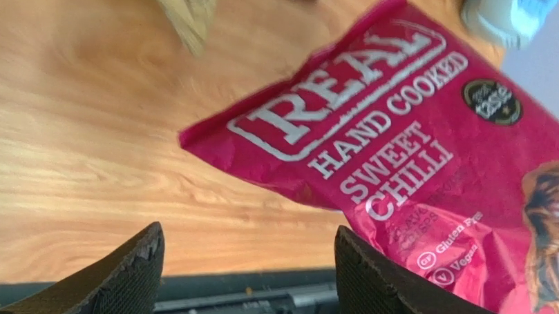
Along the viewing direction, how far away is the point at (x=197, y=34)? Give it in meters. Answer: 0.302 meters
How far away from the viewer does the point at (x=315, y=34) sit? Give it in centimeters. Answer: 43.7 centimeters
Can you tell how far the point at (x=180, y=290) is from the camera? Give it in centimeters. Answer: 40.3 centimeters
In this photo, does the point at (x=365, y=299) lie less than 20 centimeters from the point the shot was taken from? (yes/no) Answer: yes
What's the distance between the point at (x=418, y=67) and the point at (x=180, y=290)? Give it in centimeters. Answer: 27.6 centimeters
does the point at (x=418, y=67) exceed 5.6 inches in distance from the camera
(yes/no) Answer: yes
